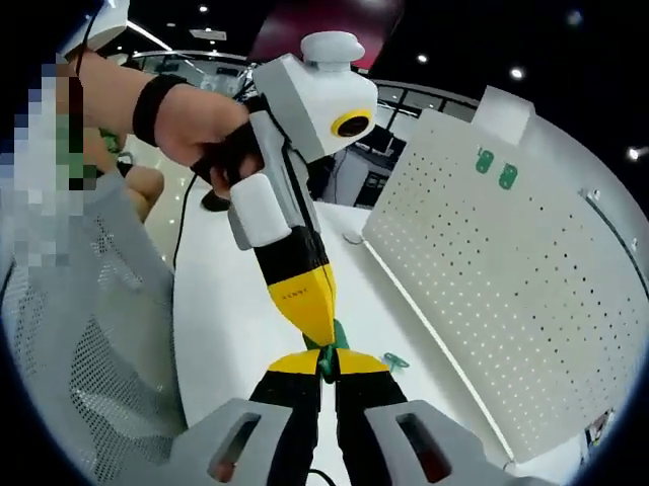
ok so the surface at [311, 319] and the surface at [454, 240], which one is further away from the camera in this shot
surface at [454, 240]

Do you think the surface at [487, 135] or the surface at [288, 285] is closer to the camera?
surface at [288, 285]

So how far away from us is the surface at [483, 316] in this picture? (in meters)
0.283

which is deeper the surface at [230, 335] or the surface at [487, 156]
surface at [487, 156]

